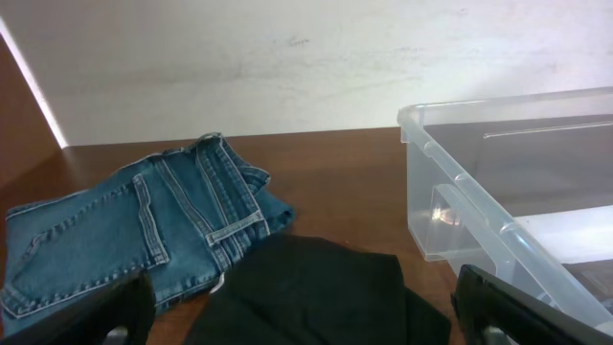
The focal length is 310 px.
**Question:** What's the difference between how far the point at (547, 233) is and how far the black garment near (316, 293) is from the camera?
a) 3.3 inches
b) 2.1 inches
**Answer:** a

**Question:** Is the point at (224, 23) or is the point at (326, 245) the farther one from the camera?
a) the point at (224, 23)
b) the point at (326, 245)
**Answer:** a

**Question:** Range to the point at (543, 241)?
a) 18.5 inches
b) 12.8 inches
**Answer:** b

**Question:** What is the distance between the camera and the point at (312, 82)?
a) 55.6 inches
b) 14.7 inches
c) 22.9 inches
d) 35.7 inches
**Answer:** c

**Question:** What distance separates the point at (564, 28) from the camera?
a) 12.9 inches
b) 20.6 inches
**Answer:** b

**Question:** How long would a straight line from the black garment near (316, 293) to the point at (117, 66) be?
a) 22.4 inches
b) 44.6 inches
c) 11.2 inches
**Answer:** a

